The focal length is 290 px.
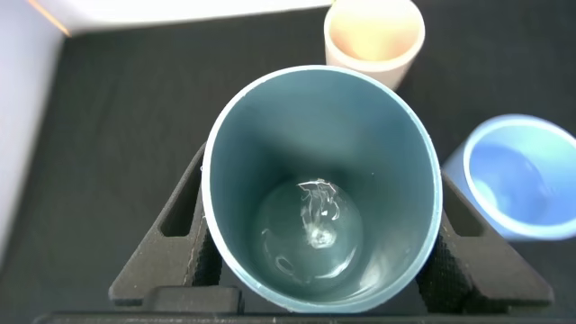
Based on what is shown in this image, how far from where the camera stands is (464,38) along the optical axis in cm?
33.5

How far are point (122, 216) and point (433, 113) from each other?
0.354 meters

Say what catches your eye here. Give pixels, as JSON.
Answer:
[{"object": "tumbler", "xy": [322, 180]}]

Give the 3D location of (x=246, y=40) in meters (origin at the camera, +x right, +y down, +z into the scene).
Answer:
(-0.048, -0.161, 0.385)

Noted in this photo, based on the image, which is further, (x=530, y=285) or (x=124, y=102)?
(x=124, y=102)

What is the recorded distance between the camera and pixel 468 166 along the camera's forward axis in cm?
19.1

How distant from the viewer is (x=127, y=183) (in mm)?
333

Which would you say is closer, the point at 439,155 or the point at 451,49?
the point at 439,155

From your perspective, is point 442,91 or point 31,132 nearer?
point 442,91

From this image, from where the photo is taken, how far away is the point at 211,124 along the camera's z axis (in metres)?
0.347

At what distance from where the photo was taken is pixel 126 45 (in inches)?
16.30

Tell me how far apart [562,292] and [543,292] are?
0.859 feet

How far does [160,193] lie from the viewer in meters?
0.323

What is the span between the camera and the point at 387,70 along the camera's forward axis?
22.7cm

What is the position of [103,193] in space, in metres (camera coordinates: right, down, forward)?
(-0.206, 0.038, 0.332)

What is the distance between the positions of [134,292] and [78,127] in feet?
1.280

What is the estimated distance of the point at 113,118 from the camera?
0.370 metres

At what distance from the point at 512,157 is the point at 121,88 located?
43.3cm
